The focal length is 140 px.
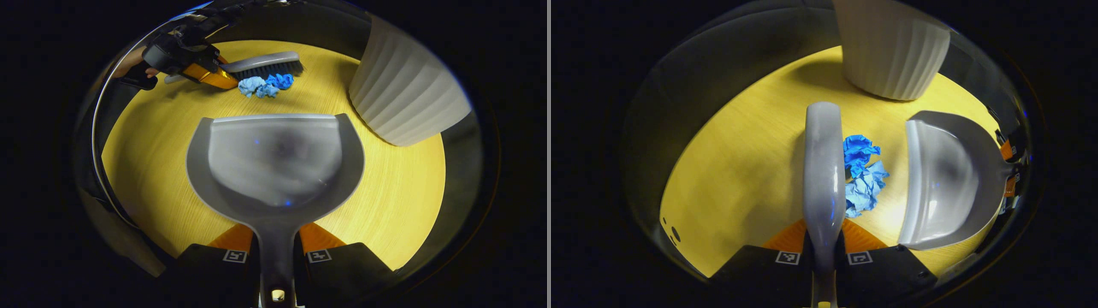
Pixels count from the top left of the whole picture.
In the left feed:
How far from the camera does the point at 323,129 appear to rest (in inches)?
7.03

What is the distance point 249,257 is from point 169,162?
236 mm

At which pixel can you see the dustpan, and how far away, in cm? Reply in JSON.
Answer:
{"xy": [275, 158], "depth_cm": 17.7}

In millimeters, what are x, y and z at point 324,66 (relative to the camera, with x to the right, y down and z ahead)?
(136, -279, 275)

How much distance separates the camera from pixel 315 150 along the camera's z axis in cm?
17.5

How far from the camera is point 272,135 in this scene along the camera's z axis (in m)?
0.183

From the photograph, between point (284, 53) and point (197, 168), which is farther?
point (284, 53)

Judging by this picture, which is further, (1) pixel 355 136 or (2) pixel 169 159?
(2) pixel 169 159

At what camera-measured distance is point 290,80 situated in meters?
0.228

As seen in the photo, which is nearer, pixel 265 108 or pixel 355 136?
pixel 355 136

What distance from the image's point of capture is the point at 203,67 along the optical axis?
15.4cm

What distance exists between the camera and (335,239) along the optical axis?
82 mm

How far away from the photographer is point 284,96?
23.7 centimetres

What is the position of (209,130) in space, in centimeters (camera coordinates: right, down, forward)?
(-9.6, -4.4, 18.2)

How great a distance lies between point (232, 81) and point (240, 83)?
18 millimetres

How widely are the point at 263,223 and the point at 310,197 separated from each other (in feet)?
0.232

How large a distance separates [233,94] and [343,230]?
336 millimetres

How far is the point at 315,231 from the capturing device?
10.1 cm
